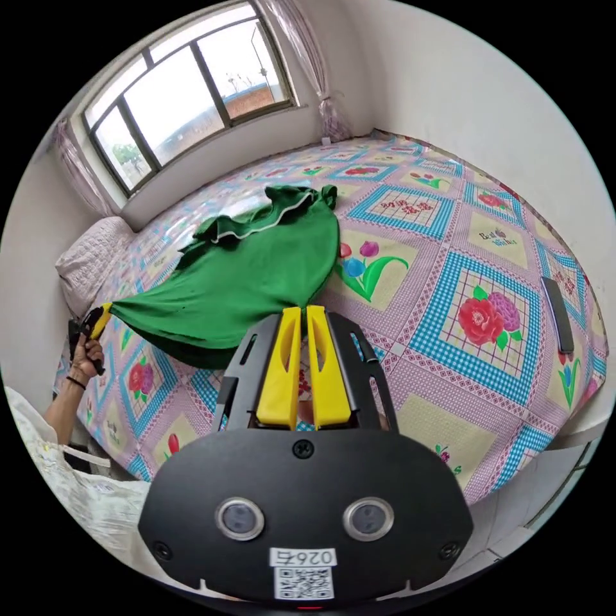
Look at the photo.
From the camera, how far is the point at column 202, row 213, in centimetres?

96.1

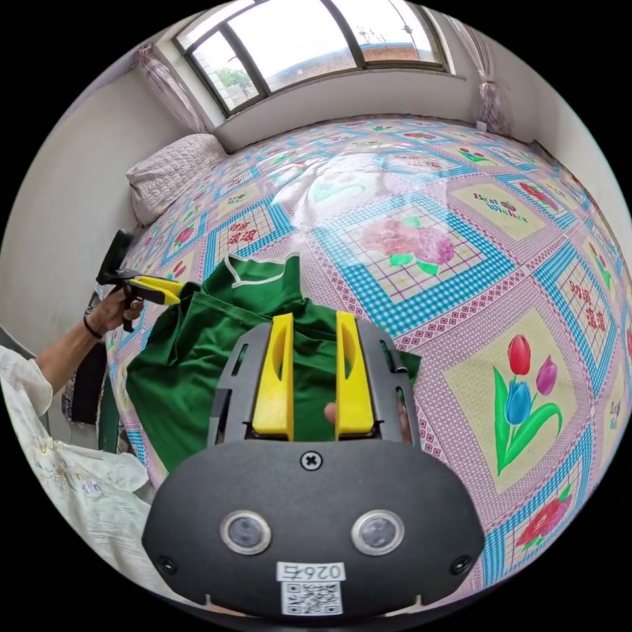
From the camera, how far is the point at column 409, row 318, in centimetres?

25.0

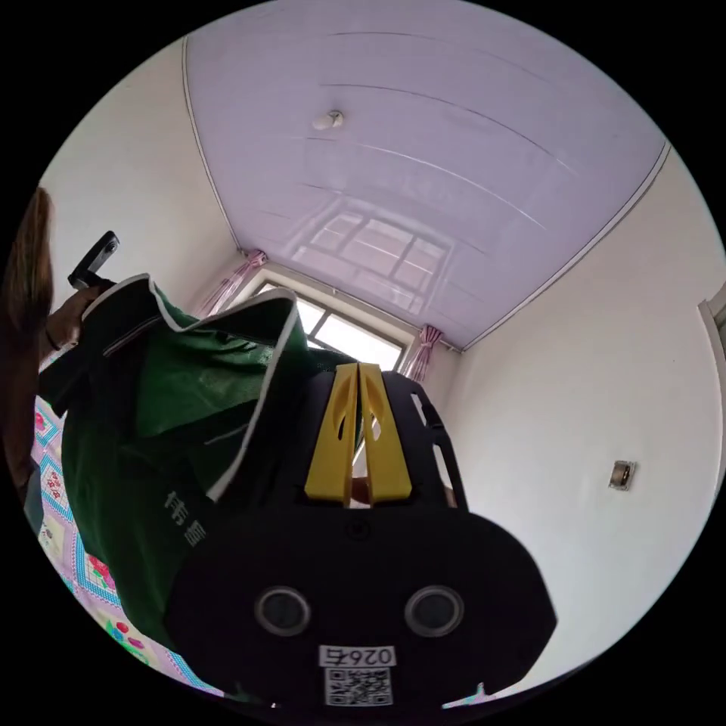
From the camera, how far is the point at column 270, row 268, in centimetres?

331.7

